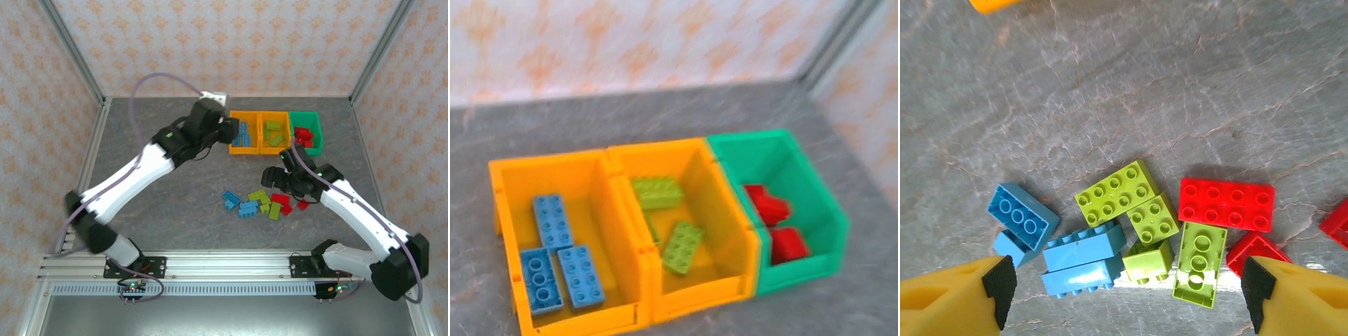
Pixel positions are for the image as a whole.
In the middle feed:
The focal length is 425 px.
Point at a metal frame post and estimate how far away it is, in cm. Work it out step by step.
Pixel: (841, 16)
Edge pixels: (840, 12), (861, 29)
Apparent size = sqrt((861 - 840)^2 + (29 - 12)^2) = 27 px
Real size: about 4.3 cm
Distance from the camera = focal length * real size / apparent size = 425 * 4.3 / 27 = 67.7 cm
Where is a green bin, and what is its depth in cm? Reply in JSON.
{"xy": [820, 210], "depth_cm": 49.0}
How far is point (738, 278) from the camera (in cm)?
43.8
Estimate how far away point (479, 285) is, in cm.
41.8
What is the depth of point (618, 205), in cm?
41.1
